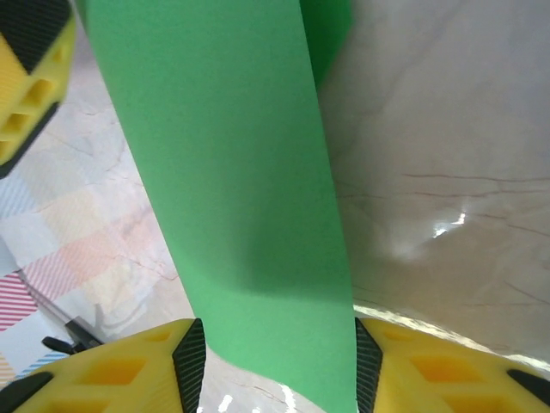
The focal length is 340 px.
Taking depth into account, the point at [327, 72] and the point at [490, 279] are 5.9 cm apart.
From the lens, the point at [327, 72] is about 7.7 cm away.
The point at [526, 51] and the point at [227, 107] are 6.7 cm apart.
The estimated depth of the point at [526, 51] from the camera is 5.5 cm.
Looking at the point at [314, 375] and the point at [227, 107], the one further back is the point at [314, 375].
